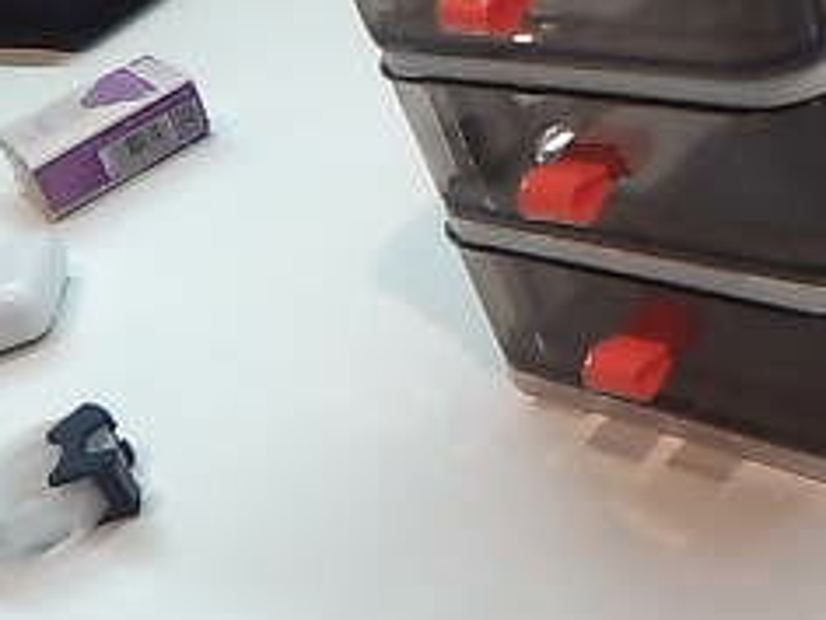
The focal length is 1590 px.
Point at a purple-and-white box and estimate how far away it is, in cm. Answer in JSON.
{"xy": [141, 110], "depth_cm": 63.7}
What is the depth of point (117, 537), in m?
0.434
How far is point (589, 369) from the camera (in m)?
0.371
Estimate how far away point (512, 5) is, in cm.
32.7
